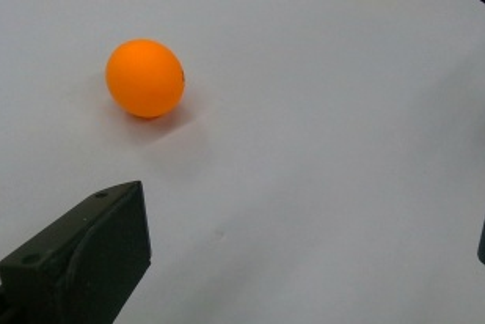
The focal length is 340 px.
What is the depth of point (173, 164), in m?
0.185
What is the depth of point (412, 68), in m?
0.279
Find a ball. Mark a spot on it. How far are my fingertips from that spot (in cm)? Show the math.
Where the fingertips would meet: at (308, 195), depth ≈ 11.2 cm
Ball: at (143, 76), depth ≈ 17.1 cm
Ahead = object depth − fingertip depth = 17.1 − 11.2 = 5.9 cm
Right of the fingertips ≈ -7.8 cm
Down from the fingertips ≈ -5.9 cm
Distance = √(ahead² + right² + down²) = √(5.9² + (-7.8)² + (-5.9)²) = 11.4 cm
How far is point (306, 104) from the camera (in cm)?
23.2
